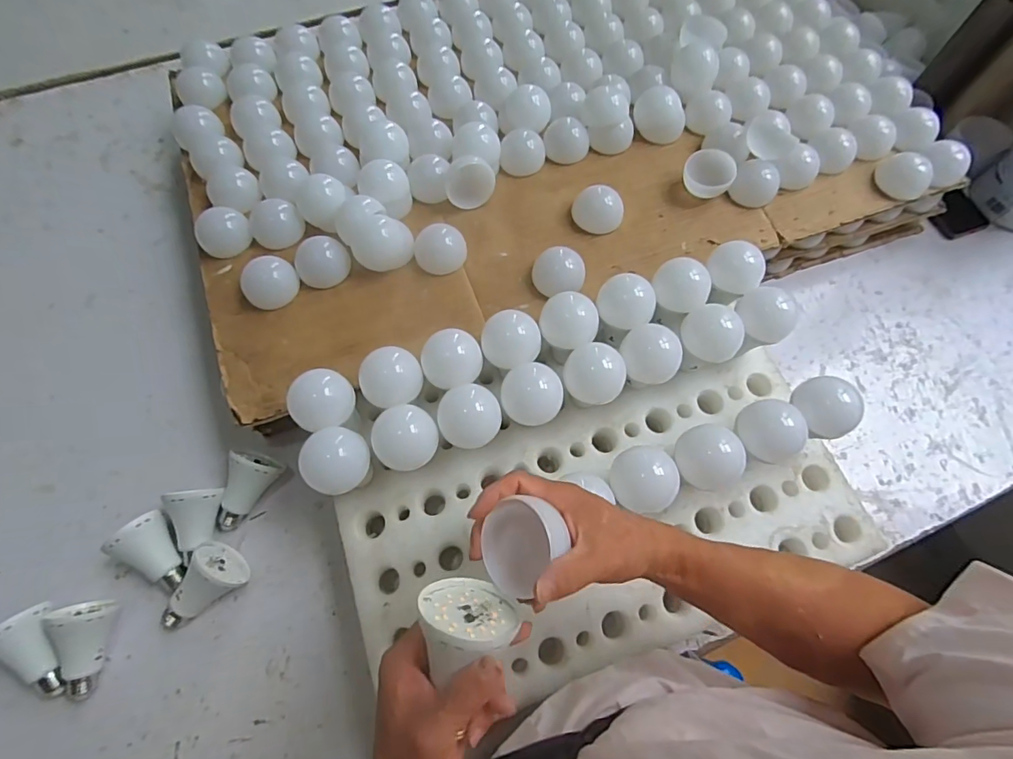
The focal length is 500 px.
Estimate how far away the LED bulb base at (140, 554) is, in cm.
55.8
